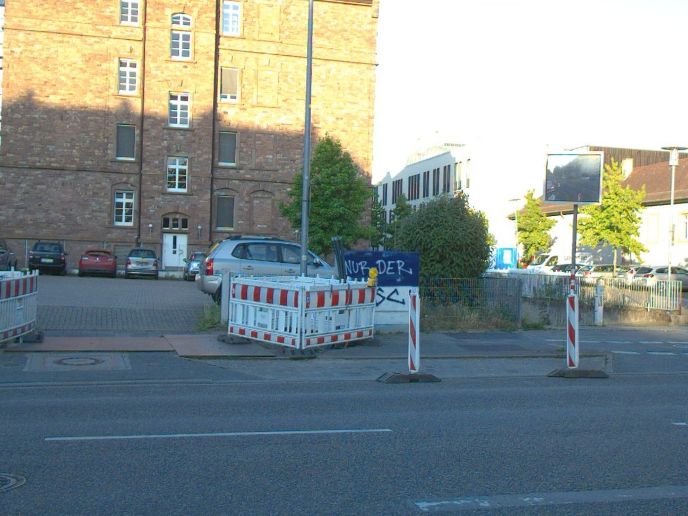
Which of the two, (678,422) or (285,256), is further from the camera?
(285,256)

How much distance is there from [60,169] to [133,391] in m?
44.4

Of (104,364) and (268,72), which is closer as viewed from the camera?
(104,364)

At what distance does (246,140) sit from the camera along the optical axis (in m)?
54.0

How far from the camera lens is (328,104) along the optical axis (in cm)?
5514

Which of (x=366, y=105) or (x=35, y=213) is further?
(x=366, y=105)

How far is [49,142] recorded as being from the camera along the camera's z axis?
51505 mm

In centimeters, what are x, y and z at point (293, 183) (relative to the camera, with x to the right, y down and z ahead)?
(-280, -396, 4813)

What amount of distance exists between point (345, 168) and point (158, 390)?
1493 inches

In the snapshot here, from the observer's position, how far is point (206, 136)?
174ft

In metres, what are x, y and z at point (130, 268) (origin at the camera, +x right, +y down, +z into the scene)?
(-10.80, 0.52, 44.09)

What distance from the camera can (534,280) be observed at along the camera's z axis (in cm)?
3323

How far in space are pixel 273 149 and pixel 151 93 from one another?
7994 mm

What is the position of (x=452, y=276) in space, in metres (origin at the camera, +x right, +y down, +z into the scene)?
(2.64, 0.43, 20.79)

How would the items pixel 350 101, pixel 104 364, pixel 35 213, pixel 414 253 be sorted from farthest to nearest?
pixel 350 101
pixel 35 213
pixel 414 253
pixel 104 364

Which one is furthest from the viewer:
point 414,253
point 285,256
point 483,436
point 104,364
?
point 285,256

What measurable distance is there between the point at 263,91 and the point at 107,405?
4679 cm

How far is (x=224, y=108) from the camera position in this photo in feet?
176

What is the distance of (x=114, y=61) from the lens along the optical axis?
171 ft

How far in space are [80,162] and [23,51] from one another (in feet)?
22.4

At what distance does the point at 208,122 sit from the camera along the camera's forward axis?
174 feet

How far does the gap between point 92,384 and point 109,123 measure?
4395 cm

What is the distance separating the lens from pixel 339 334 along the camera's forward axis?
1474 centimetres
